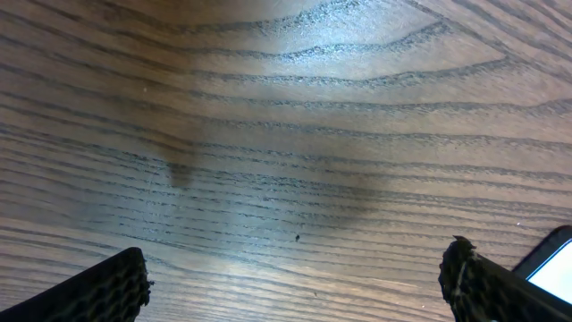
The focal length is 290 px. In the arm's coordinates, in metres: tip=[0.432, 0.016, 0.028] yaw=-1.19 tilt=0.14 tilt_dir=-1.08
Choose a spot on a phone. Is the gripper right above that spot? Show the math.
Phone: at (545, 267)
Where the gripper would land: (273, 206)
Error right in the image: about 0.151 m
Error up in the image: about -0.050 m
Image right, in the arm's axes = (cos(yaw), sin(yaw)) = (cos(-1.19), sin(-1.19)) = (0.372, -0.928)
Image up, in the arm's axes = (-sin(yaw), cos(yaw)) = (0.928, 0.372)
Move = error right * image right + error up * image up = 0.151 * (0.372, -0.928) + (-0.050) * (0.928, 0.372) = (0.010, -0.159) m
Goal = tip + move = (0.432, 0.016) + (0.010, -0.159) = (0.442, -0.143) m
Distance to move = sqrt(0.010^2 + (-0.159)^2) = 0.159 m
Lined up (within 0.02 m)? 0.159 >= 0.02, so no
